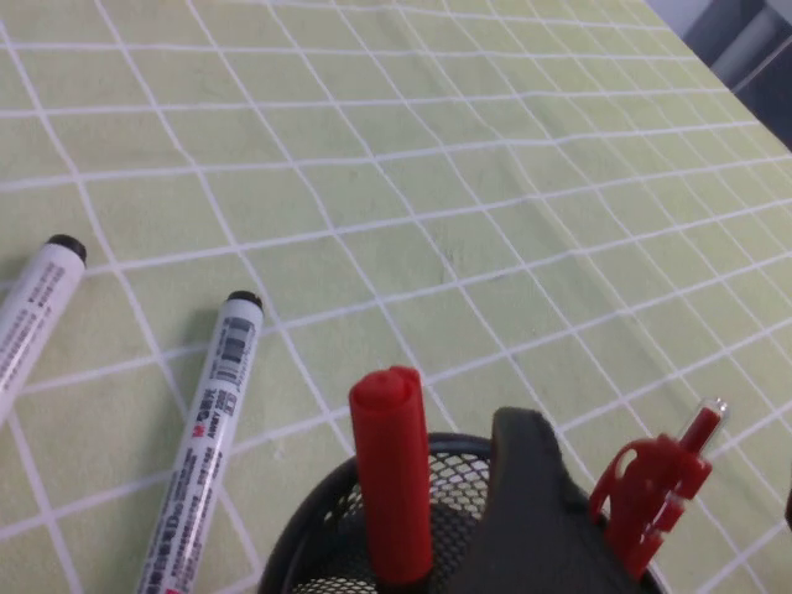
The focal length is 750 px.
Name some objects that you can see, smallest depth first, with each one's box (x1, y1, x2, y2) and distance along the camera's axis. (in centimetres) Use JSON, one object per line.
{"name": "red marker", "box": [349, 368, 432, 592], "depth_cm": 12.5}
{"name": "white marker", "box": [137, 291, 264, 594], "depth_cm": 20.3}
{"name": "white marker", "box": [0, 235, 87, 424], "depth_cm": 22.6}

